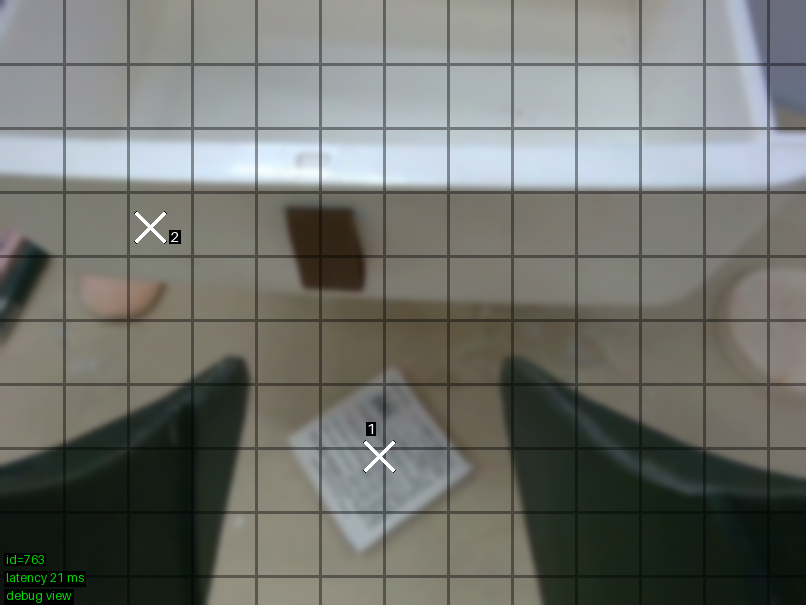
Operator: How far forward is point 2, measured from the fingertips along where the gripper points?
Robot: approximately 5.2 cm
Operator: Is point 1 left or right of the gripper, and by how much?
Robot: 0.2 cm to the right
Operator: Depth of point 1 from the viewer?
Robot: approximately 32.4 cm
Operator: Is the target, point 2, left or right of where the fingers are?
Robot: left
